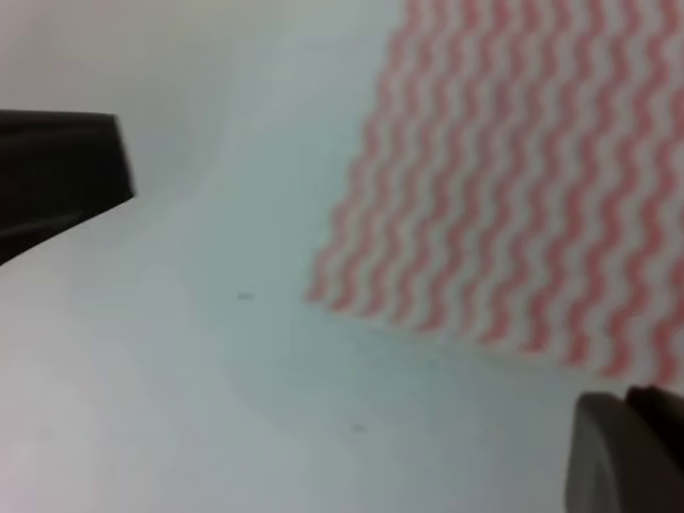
> I'd like the distance from the camera to the point at 532,163. Write numbers in words.
Thirty-one centimetres
> Looking at this photo, would you say the towel at 548,186 is nearer to the camera than the point at 381,137?
Yes
> The point at 461,469 or the point at 242,192, which one's closer?
The point at 461,469
> From the camera, how far is the point at 563,344? Write numbers in words.
Twenty-nine centimetres
> how far away is the point at 389,325 from the camera in this shot
Write numbers in words.
Thirty-three centimetres
